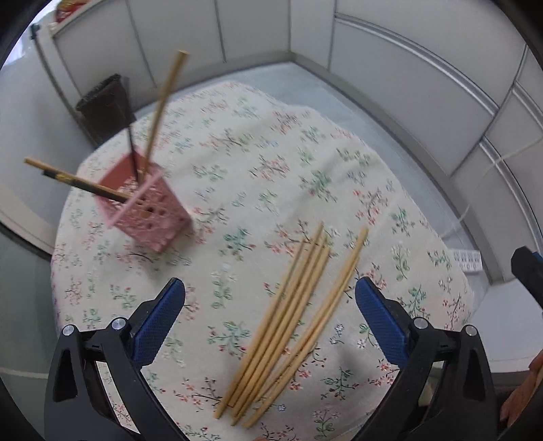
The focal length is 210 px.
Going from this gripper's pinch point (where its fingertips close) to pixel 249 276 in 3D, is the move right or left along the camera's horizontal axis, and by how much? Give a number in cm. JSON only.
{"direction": "left", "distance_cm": 2.4}

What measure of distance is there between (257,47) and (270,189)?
3.701ft

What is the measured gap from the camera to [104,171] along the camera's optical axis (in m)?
0.304

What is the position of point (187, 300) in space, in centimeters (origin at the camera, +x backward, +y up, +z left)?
(-21.4, -8.9, 9.5)

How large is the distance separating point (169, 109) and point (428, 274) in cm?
55.1

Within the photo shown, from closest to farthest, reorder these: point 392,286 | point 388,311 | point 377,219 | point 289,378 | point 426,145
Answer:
point 388,311
point 289,378
point 392,286
point 377,219
point 426,145

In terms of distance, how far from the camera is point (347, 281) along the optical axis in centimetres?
21.6

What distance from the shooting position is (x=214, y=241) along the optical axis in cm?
24.5

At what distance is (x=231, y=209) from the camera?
0.865 ft

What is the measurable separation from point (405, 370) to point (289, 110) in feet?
1.310

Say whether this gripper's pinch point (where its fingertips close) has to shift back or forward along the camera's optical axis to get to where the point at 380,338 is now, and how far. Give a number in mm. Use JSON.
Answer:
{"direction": "back", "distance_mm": 55}

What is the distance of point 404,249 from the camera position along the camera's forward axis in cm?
22.9

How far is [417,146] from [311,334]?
29.27 inches

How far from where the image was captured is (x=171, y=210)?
0.716ft

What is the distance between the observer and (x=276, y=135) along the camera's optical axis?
322 mm

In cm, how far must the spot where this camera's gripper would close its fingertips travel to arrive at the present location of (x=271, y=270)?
9.8

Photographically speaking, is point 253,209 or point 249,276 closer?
point 249,276

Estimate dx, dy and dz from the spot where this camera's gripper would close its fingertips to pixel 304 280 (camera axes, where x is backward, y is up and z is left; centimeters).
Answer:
(-8.7, -2.7, -3.6)

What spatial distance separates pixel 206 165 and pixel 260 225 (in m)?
0.132

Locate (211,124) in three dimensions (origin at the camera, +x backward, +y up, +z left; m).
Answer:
(-0.335, 0.175, 0.107)

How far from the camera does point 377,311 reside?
83 mm

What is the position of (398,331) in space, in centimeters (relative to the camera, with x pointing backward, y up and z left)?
(-6.3, -4.3, -5.0)

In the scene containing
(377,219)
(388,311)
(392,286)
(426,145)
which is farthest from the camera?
(426,145)

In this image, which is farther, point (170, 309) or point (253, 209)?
point (253, 209)

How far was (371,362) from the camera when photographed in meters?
0.172

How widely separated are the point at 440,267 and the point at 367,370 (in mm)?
167
